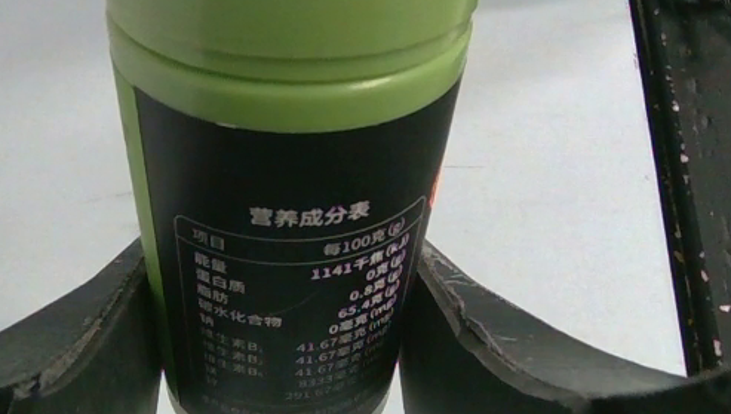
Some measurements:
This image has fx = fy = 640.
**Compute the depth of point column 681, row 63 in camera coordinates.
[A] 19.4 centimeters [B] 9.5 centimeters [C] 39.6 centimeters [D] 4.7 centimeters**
[C] 39.6 centimeters

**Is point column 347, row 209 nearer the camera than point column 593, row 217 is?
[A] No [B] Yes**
[B] Yes

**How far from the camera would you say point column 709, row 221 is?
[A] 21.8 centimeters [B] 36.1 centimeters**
[B] 36.1 centimeters

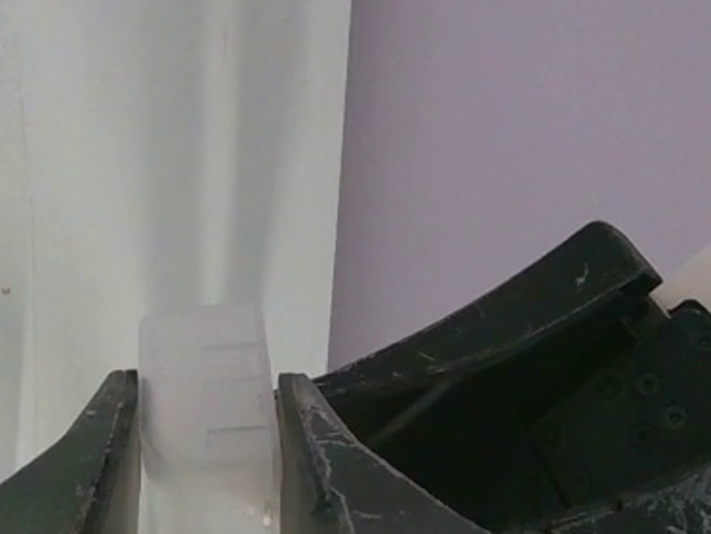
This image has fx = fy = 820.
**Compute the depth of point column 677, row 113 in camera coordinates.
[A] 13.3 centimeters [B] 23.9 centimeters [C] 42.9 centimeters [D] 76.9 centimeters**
[D] 76.9 centimeters

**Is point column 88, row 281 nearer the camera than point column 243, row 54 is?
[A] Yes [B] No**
[A] Yes

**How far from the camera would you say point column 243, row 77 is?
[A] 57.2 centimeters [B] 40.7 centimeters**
[A] 57.2 centimeters

